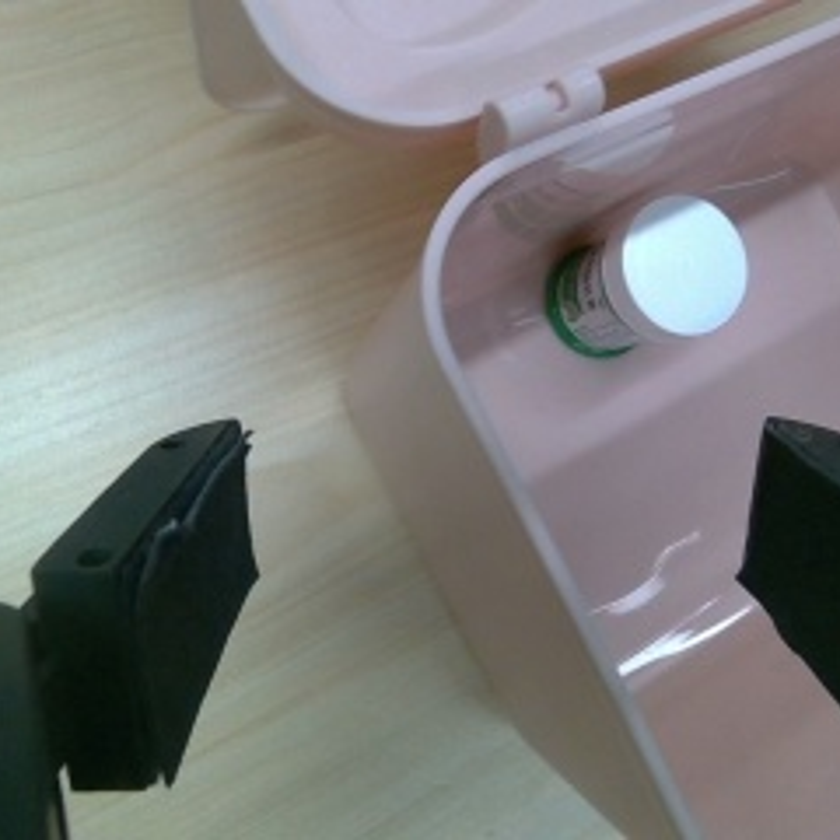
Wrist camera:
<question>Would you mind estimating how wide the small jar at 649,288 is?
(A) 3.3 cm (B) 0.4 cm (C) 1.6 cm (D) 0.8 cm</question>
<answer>A</answer>
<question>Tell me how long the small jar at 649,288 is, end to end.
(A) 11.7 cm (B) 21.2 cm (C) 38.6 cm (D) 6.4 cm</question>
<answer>D</answer>
